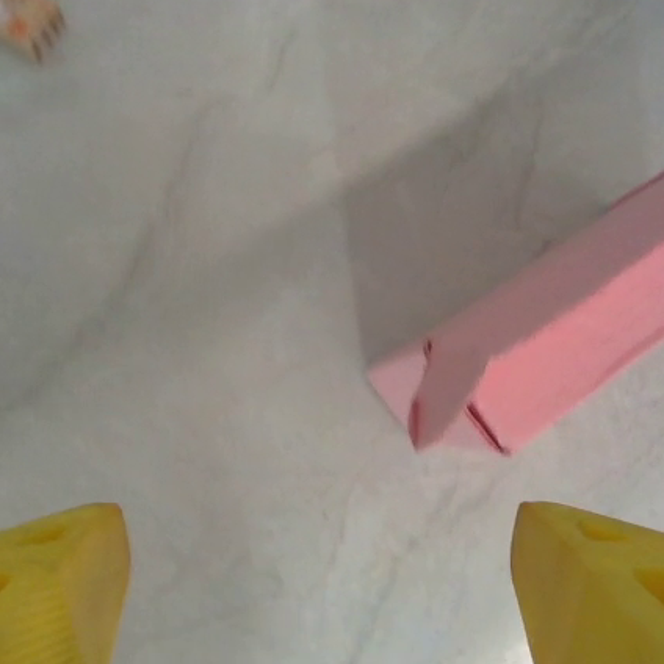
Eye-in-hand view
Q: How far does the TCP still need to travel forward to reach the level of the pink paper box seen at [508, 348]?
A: Around 7 centimeters forward.
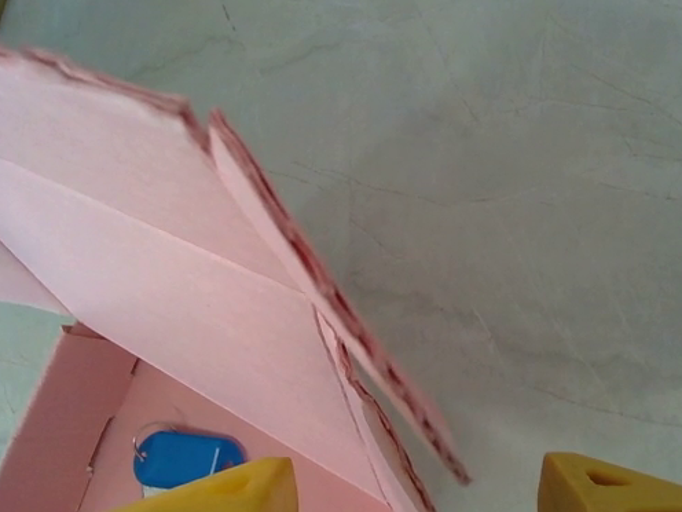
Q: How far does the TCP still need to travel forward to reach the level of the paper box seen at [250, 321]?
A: Around 2 centimeters forward.
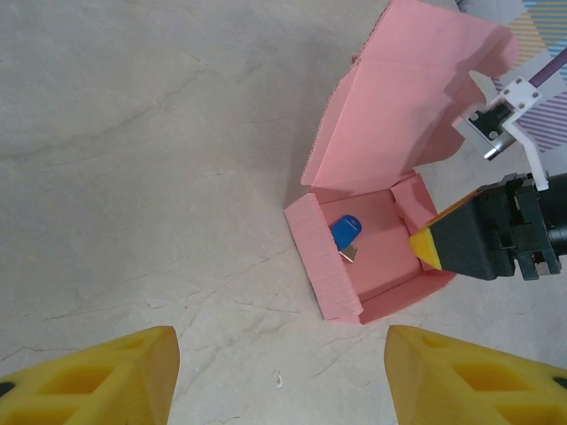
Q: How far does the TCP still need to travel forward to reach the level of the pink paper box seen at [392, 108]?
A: Around 21 centimeters forward.
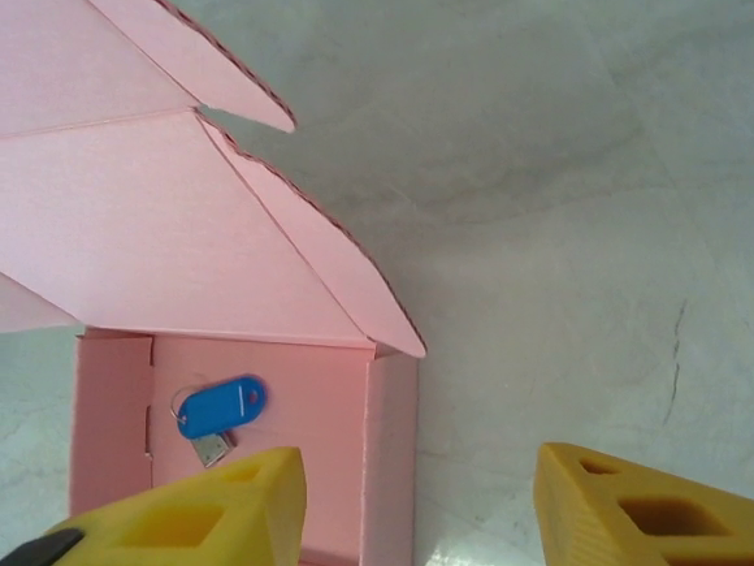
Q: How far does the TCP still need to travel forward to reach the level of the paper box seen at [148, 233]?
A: Around 7 centimeters forward.
